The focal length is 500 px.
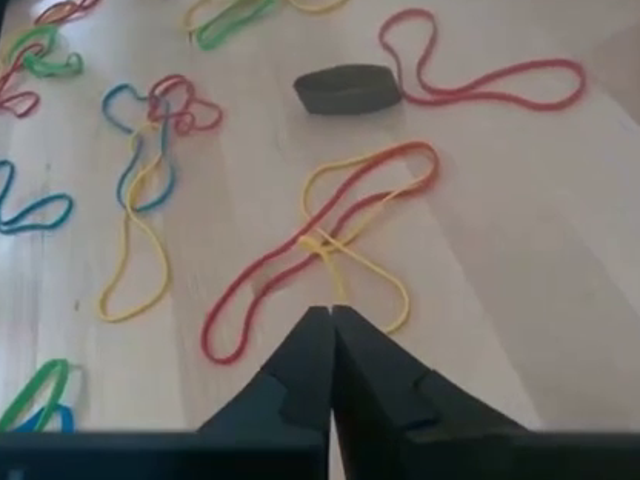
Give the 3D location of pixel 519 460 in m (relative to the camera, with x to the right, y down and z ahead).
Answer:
(0.015, 0.017, 0.038)

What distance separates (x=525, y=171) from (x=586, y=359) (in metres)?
0.087

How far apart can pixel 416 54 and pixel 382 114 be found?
0.046 metres

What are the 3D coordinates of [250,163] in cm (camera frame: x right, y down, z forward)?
(-4.2, -4.5, 29.6)

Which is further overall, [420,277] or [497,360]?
[420,277]

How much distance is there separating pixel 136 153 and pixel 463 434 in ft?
1.080

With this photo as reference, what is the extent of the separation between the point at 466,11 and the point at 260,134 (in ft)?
0.454

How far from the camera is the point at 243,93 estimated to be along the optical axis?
33.3 cm

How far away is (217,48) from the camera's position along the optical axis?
37.1 cm

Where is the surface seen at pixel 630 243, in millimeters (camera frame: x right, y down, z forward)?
(118, 2, 199)

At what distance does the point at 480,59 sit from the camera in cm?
27.4

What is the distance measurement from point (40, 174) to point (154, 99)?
0.108m

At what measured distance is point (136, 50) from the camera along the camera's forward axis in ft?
1.362

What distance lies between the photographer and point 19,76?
47.6 cm

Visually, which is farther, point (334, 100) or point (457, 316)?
point (334, 100)

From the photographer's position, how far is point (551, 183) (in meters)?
0.223

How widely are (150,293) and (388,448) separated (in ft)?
0.750

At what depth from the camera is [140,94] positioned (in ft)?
1.238

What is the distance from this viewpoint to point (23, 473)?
0.033m

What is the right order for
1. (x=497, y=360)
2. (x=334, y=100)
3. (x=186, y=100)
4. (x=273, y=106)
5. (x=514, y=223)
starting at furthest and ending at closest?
(x=186, y=100), (x=273, y=106), (x=334, y=100), (x=514, y=223), (x=497, y=360)

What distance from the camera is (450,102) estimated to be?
0.267m

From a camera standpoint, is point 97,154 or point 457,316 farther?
point 97,154

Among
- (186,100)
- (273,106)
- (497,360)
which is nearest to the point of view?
(497,360)
